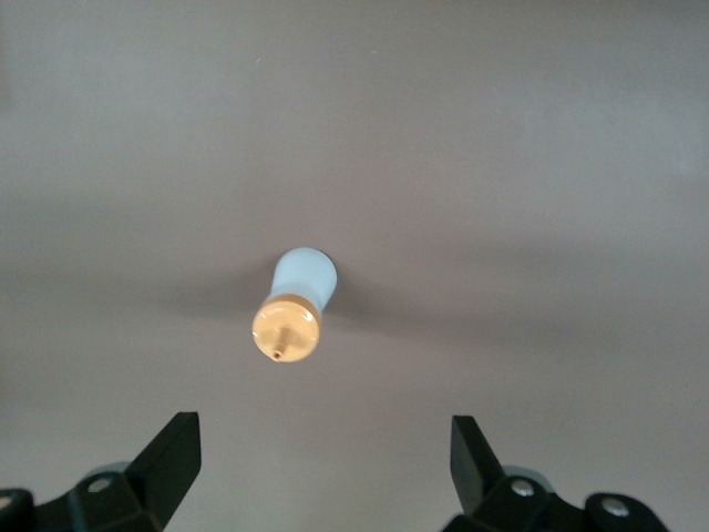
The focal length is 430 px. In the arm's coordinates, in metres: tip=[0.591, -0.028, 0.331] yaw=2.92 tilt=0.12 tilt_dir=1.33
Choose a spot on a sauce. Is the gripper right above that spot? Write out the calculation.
Sauce: at (296, 299)
Where the gripper would land: (345, 251)
Gap right in the picture ≈ -0.038 m
Gap up in the picture ≈ -0.011 m
Picture right, in the arm's axes = (cos(yaw), sin(yaw)) = (cos(2.92), sin(2.92)) = (-0.976, 0.220)
Picture up, in the arm's axes = (-sin(yaw), cos(yaw)) = (-0.220, -0.976)
Move = gap right × picture right + gap up × picture up = -0.038 × (-0.976, 0.220) + (-0.011) × (-0.220, -0.976) = (0.040, 0.002) m
New position = tip + move = (0.591, -0.028) + (0.040, 0.002) = (0.631, -0.026) m
Length of the move = √(0.040² + 0.002²) = 0.040 m
Lined up (within 0.02 m)? 0.040 ≥ 0.02, so no
